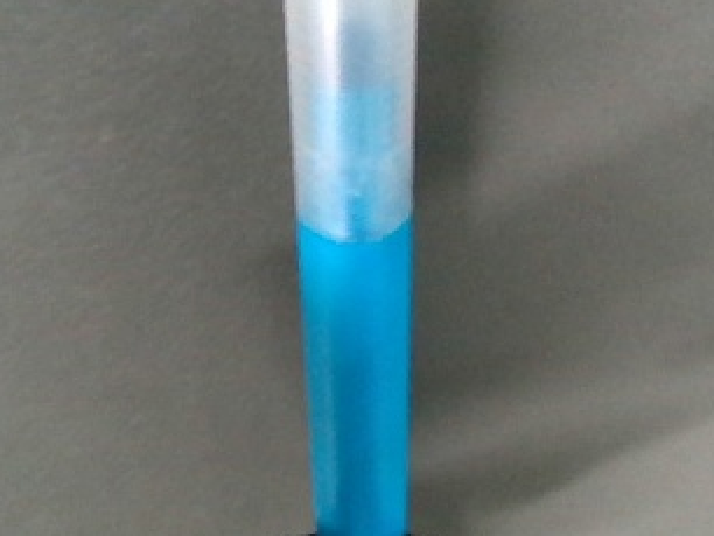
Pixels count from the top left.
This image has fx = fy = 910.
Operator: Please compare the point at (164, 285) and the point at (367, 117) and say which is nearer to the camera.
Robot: point at (367, 117)
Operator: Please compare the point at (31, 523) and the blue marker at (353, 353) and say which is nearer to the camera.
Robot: blue marker at (353, 353)
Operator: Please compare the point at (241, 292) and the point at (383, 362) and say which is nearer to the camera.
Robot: point at (383, 362)
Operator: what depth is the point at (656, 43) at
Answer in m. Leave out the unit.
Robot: 0.124
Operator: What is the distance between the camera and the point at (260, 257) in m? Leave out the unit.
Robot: 0.143
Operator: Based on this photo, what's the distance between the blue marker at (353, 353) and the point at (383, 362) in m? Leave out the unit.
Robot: 0.005
